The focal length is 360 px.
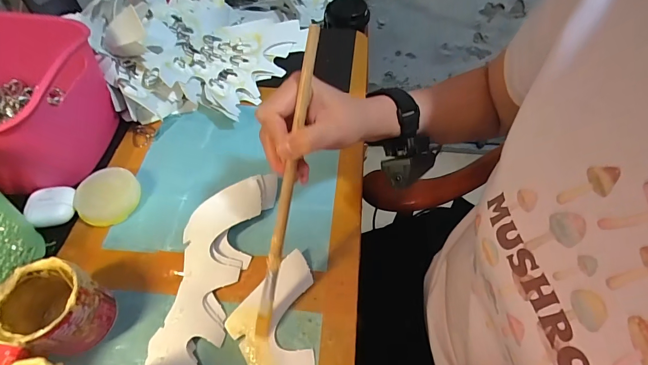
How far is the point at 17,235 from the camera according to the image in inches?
13.31

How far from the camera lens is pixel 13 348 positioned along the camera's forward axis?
0.26m

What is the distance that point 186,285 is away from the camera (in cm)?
35.7

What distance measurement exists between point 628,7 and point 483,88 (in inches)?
6.76

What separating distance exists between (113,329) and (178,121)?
278 mm

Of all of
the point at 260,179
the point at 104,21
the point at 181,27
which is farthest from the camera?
the point at 181,27

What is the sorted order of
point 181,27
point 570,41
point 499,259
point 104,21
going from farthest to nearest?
point 181,27
point 104,21
point 499,259
point 570,41

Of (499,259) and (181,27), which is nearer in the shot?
(499,259)

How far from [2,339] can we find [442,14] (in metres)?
1.11

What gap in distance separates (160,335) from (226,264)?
8.6 cm

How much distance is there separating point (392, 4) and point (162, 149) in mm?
867

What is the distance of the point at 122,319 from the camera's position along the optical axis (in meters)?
0.35

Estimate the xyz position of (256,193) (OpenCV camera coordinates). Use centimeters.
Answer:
(-7.6, 1.2, 40.0)

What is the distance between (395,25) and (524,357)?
107.3 cm

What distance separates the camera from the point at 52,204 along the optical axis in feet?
1.28

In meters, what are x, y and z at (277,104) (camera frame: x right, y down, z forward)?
(-0.037, -0.062, 0.284)

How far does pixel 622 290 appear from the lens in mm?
198

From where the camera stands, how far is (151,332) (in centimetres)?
33.8

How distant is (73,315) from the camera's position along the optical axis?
0.29m

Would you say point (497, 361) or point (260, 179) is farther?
point (260, 179)

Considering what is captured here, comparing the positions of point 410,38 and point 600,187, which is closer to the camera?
point 600,187

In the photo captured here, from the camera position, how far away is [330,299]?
35.8 centimetres

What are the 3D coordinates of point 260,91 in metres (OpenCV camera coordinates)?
(-0.097, -0.138, 0.545)
